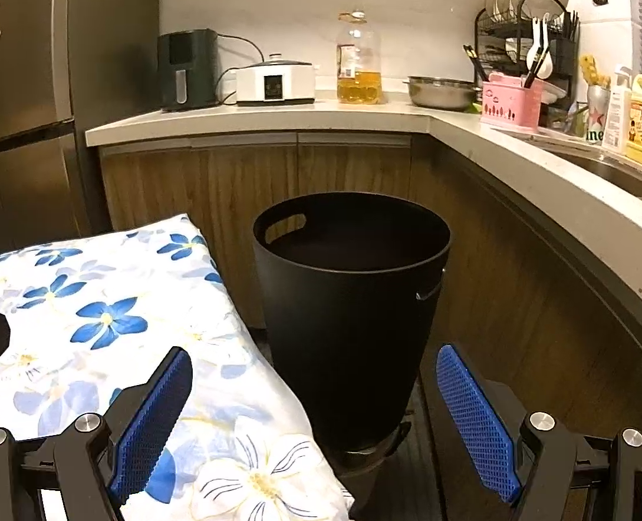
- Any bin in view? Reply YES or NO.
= YES
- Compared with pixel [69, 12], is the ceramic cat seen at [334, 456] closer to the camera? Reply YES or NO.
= Not found
